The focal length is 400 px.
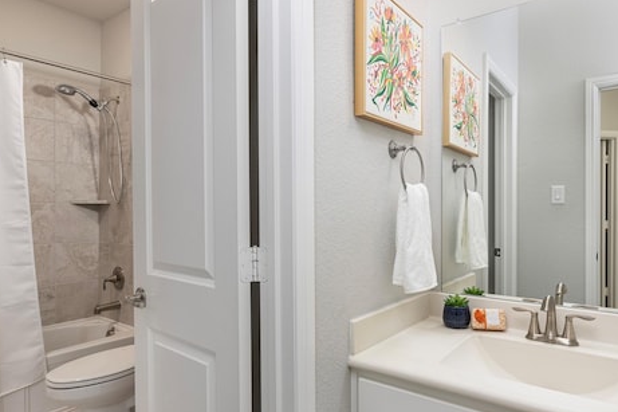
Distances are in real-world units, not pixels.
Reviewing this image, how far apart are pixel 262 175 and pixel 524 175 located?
3.18 ft

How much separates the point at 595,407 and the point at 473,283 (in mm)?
729

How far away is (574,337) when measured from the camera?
45.0 inches

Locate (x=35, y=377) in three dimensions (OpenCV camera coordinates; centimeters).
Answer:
(-153, 98, 244)

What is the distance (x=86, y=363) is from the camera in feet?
7.33

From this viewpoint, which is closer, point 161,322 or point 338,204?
point 338,204

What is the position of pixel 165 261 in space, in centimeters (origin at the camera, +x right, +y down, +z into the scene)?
(-46, 18, 138)

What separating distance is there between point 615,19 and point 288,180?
1.17 m

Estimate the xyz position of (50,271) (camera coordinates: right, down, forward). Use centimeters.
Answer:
(-172, 45, 292)

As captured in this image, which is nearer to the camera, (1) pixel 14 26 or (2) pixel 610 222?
(2) pixel 610 222

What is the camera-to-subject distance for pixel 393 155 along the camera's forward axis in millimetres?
1350

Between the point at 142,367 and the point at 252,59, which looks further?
the point at 142,367

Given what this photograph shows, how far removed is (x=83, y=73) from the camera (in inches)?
110

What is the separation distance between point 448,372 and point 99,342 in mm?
2399

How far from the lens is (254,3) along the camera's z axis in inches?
44.5

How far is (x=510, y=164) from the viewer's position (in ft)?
4.69

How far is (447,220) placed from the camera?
1581 mm

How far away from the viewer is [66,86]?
2.94 m

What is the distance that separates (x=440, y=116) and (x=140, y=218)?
119 cm

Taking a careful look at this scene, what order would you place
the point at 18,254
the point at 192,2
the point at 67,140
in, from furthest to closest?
the point at 67,140, the point at 18,254, the point at 192,2

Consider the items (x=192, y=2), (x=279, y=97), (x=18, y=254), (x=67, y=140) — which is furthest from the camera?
(x=67, y=140)

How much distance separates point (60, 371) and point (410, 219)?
1.96 m

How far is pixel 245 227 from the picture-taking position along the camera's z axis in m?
1.10
